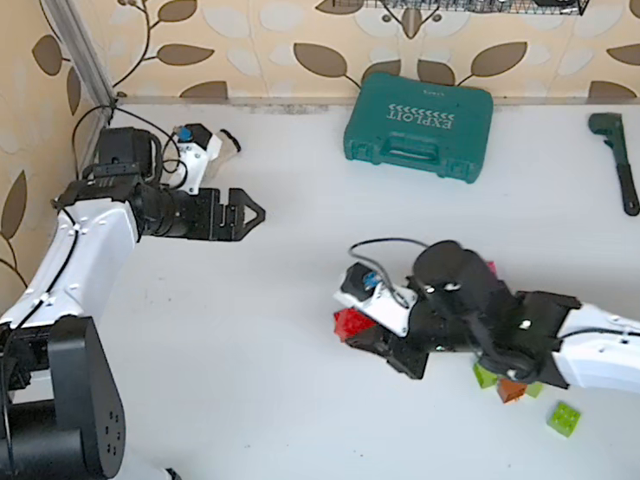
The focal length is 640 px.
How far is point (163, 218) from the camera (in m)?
0.746
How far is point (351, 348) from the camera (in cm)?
77.8
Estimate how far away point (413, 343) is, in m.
0.704
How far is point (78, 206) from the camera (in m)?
0.612
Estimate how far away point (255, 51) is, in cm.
117.7
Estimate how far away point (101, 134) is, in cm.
71.3
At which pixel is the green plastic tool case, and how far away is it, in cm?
(425, 124), 112.9 cm
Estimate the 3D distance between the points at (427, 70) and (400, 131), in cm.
16.5
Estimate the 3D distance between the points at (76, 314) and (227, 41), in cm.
75.6
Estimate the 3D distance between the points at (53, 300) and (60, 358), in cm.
5.9
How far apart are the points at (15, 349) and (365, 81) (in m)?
0.846
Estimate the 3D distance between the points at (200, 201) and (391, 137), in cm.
41.3
